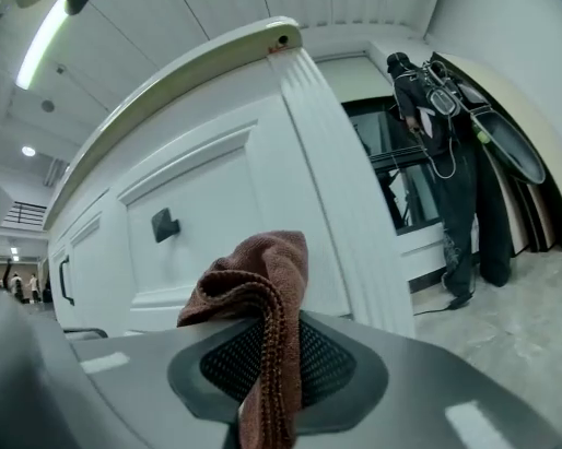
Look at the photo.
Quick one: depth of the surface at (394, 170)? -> ~49.1in.
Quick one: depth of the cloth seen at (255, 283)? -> ~3.4in.
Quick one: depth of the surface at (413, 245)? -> ~36.7in.
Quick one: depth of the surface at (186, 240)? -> ~6.3in.
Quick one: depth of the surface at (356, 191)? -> ~5.0in.
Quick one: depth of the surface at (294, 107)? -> ~5.8in.
